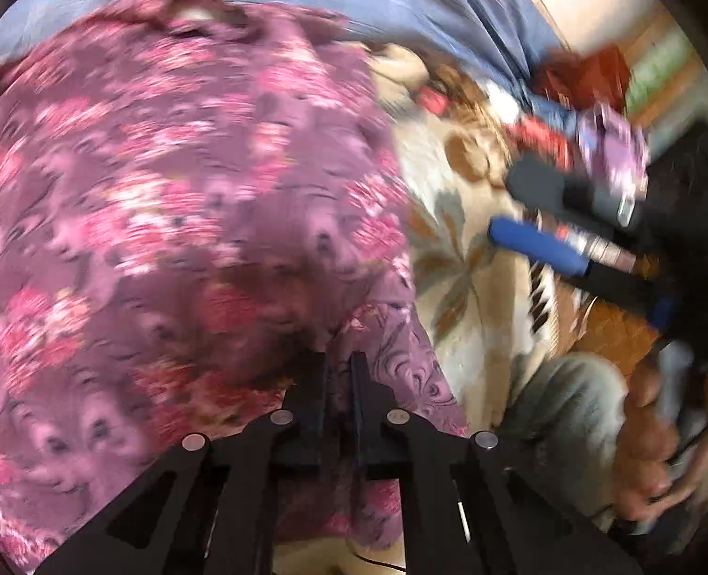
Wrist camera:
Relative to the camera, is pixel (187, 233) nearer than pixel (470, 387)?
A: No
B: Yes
B: Yes
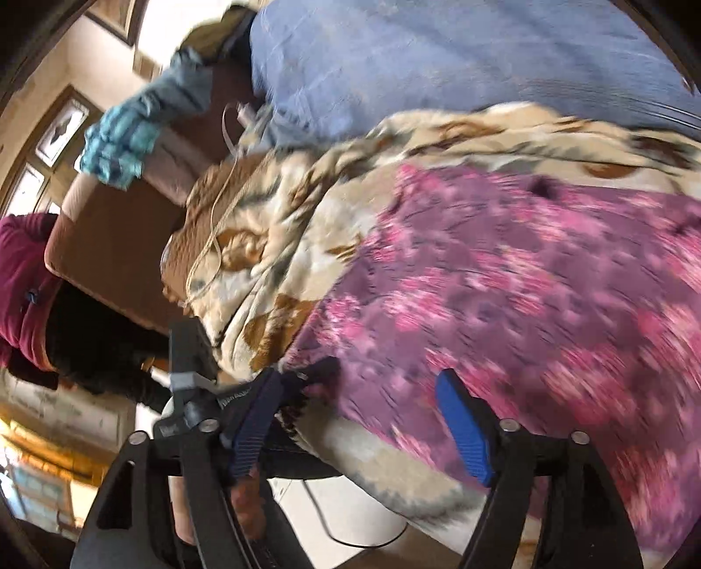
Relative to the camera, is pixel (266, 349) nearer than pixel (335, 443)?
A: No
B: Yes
A: No
